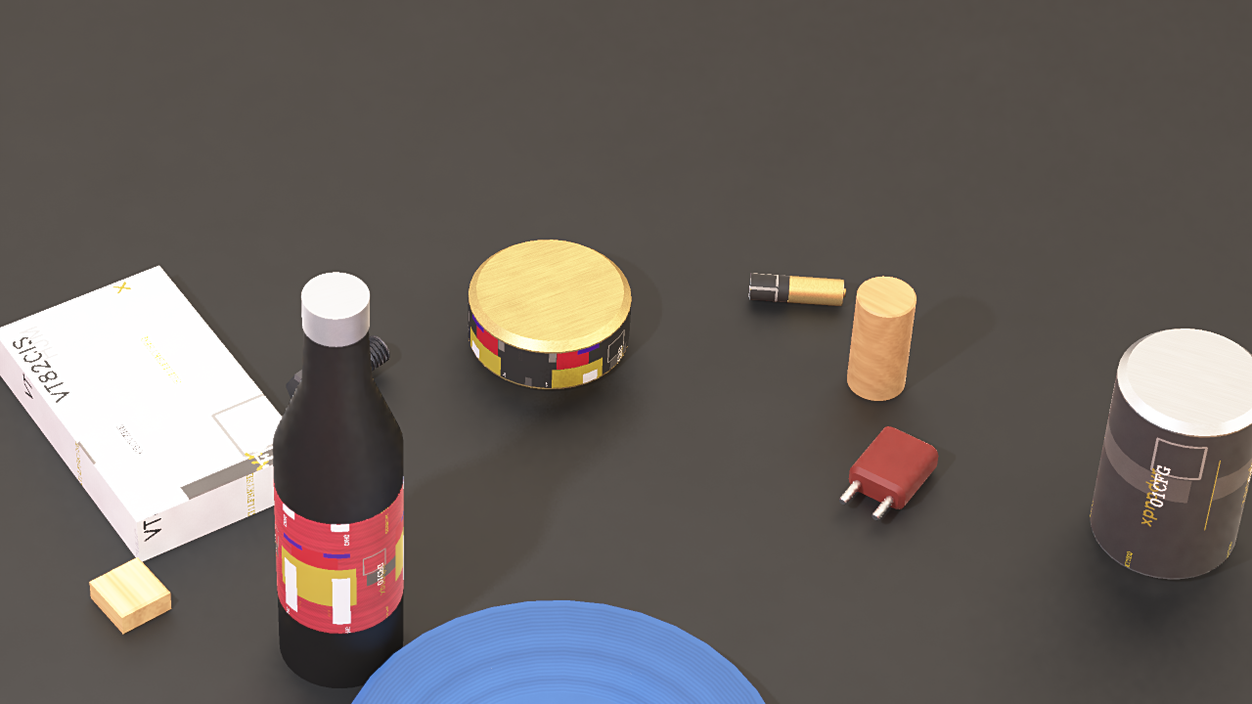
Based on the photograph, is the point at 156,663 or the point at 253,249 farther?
the point at 253,249

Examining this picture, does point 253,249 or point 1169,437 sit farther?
point 253,249

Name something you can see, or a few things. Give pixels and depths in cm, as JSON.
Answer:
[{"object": "plug", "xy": [891, 469], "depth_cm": 186.4}, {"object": "battery", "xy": [796, 289], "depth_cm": 196.4}]

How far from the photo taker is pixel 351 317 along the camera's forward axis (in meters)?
1.62

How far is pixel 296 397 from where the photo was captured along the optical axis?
65.63 inches

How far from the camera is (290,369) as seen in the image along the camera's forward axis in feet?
6.30

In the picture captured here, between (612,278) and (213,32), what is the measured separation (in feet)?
1.07

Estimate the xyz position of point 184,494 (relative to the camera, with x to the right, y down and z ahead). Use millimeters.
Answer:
(-217, 70, 1812)

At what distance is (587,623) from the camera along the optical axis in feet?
5.85

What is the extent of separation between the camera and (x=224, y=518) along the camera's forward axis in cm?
183.5

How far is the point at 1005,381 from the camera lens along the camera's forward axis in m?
1.94

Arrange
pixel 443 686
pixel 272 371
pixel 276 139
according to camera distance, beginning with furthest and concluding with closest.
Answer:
pixel 276 139, pixel 272 371, pixel 443 686

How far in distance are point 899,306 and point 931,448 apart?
74 mm

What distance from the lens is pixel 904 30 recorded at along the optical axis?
84.35 inches

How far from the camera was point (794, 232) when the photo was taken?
6.608ft

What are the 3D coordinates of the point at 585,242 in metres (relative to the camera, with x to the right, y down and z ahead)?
(-0.022, -0.059, 2.001)

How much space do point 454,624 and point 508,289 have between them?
22.0 centimetres

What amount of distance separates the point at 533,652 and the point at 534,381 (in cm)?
18.8
